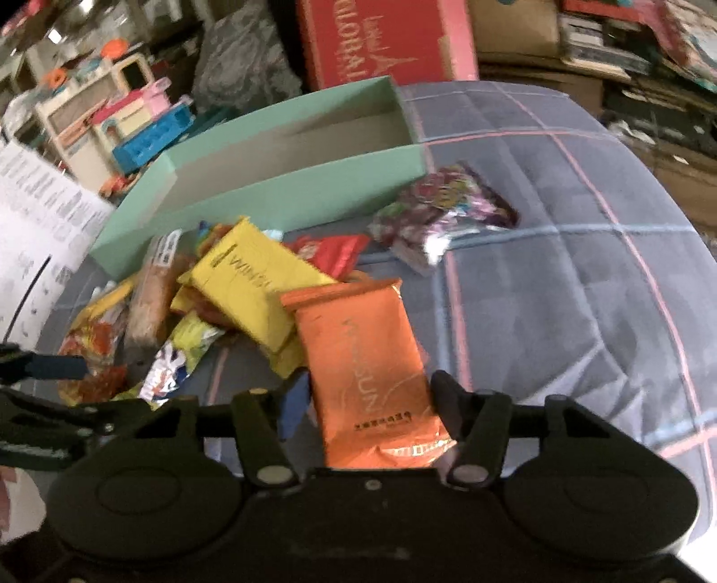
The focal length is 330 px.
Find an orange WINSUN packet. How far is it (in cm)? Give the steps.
Location: (372, 397)
Endpoints: (313, 391), (421, 361)
Size in the image = √((421 − 313)² + (391 − 361)²) = 112 px
Actual size ≈ 4.6 cm
Depth = focal length × actual size ÷ size in the image = 330 × 4.6 ÷ 112 = 13.6 cm
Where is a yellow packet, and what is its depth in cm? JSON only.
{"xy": [245, 274], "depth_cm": 20.3}
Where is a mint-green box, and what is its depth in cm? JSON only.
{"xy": [317, 168], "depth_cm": 24.5}
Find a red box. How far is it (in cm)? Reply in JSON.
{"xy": [414, 41], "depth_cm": 49.3}
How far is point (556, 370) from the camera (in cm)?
16.4
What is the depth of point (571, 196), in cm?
24.4
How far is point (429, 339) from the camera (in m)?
0.197
